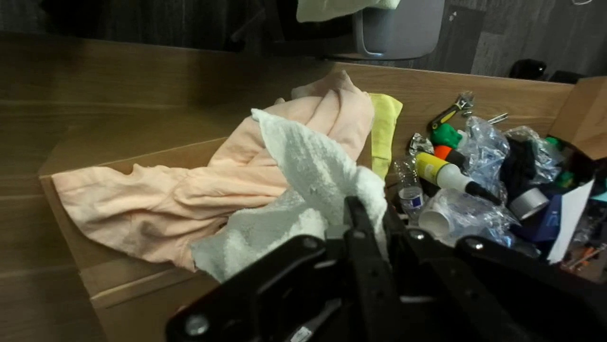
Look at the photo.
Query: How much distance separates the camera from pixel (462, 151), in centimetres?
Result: 95.1 centimetres
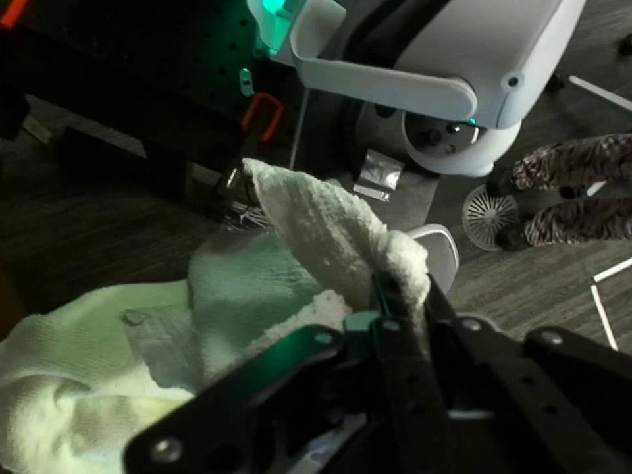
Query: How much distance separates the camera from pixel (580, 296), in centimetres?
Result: 176.5 centimetres
